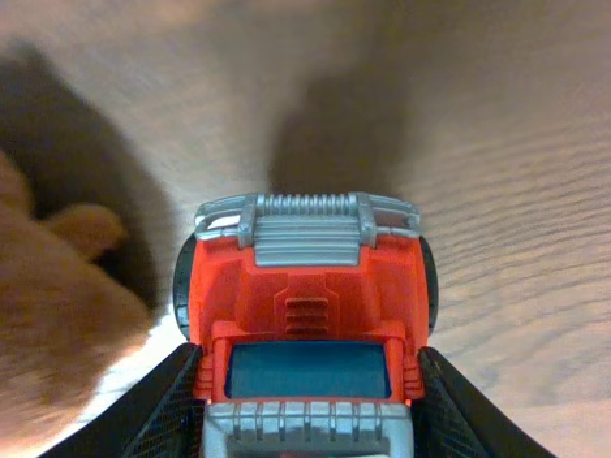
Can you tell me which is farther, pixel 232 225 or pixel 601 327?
pixel 601 327

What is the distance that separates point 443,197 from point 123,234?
13.1 cm

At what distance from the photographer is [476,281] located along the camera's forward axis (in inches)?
7.00

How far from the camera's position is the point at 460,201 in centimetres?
16.9

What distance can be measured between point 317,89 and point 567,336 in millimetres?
150

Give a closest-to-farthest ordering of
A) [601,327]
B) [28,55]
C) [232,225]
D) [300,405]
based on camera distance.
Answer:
[300,405]
[232,225]
[28,55]
[601,327]

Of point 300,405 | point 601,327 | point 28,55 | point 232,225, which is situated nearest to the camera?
point 300,405

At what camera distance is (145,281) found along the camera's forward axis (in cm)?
18.0

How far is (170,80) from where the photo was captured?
6.25 inches

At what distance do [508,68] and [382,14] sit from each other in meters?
0.051

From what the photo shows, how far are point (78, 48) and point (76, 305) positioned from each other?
0.095 meters

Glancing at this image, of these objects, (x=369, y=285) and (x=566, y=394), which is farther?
(x=566, y=394)

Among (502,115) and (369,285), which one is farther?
(502,115)

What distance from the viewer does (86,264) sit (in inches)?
6.02

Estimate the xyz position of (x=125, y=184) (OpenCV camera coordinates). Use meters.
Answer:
(-0.072, -0.018, 0.169)

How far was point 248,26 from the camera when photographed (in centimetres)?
15.3

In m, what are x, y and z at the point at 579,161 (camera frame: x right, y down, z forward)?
(0.107, -0.026, 0.165)

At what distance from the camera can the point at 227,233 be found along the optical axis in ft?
0.306

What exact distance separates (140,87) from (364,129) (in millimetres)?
87

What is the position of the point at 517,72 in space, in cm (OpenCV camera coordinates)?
(7.9, -5.9, 15.6)

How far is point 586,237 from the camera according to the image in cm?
17.2

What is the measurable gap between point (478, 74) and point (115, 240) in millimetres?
155

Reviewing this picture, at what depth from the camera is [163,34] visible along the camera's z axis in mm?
154
